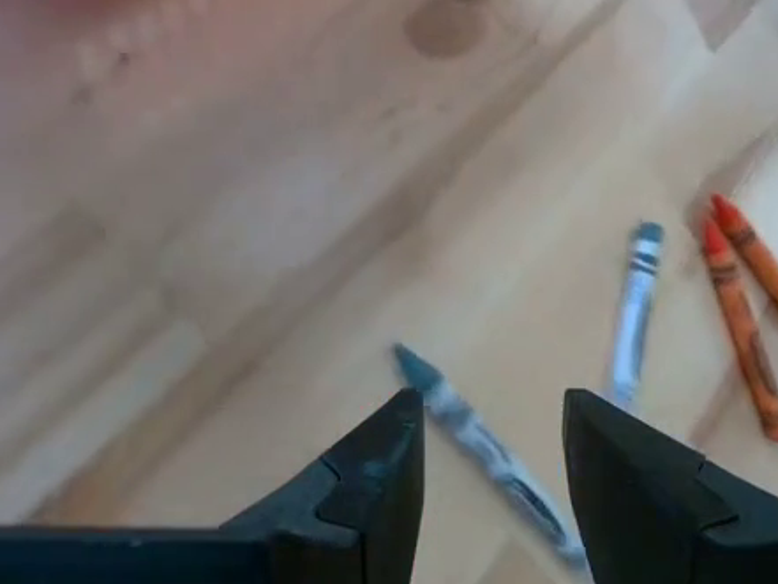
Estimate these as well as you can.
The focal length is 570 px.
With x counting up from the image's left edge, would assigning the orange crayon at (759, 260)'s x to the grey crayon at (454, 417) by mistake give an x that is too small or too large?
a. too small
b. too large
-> b
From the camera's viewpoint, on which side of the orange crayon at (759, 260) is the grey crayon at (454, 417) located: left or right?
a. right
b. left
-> b
